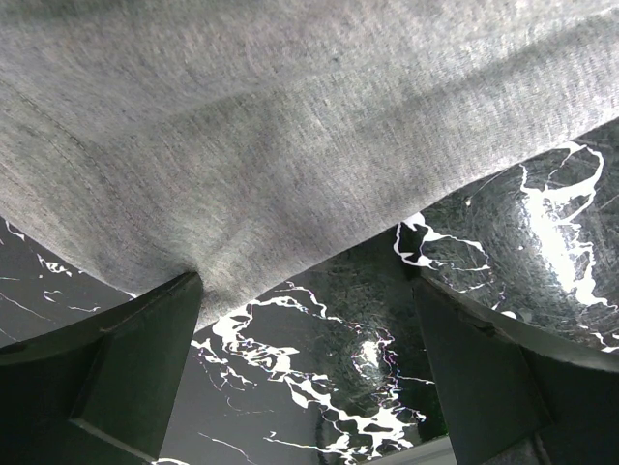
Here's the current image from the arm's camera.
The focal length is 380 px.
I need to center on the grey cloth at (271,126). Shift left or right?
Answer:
Left
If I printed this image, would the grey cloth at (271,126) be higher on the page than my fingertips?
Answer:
Yes
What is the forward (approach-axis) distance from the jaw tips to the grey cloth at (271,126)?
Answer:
1.9 cm
